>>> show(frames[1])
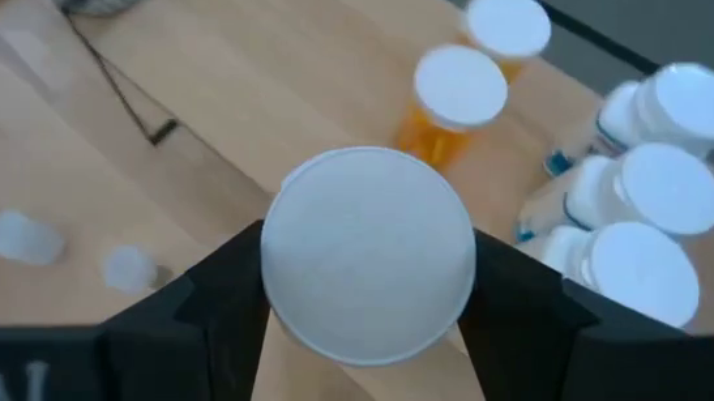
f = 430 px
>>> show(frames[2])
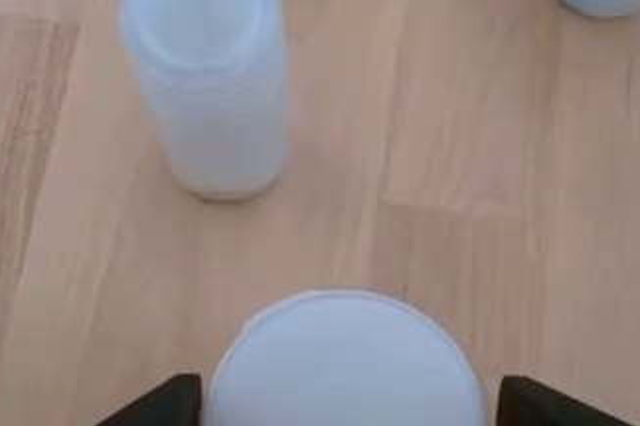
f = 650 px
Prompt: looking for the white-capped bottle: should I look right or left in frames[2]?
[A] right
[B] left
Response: [B] left

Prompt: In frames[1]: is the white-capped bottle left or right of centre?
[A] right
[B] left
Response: [A] right

